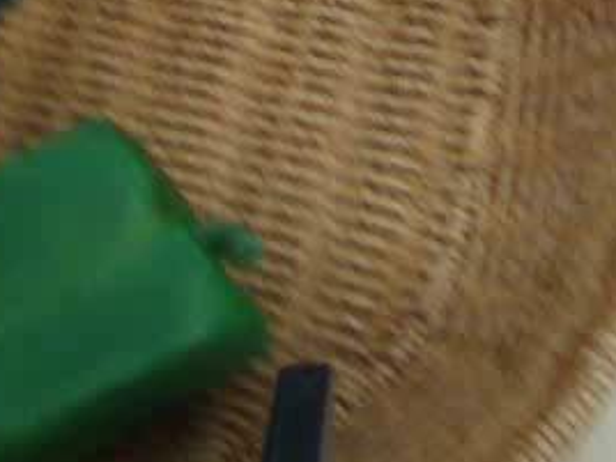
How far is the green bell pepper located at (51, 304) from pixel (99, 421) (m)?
0.027 m
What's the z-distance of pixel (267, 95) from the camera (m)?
0.365 m
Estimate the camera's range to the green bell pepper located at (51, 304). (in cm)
29.1 cm
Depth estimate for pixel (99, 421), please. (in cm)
29.8 cm
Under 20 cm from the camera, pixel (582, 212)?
no
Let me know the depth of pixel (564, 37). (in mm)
354 mm
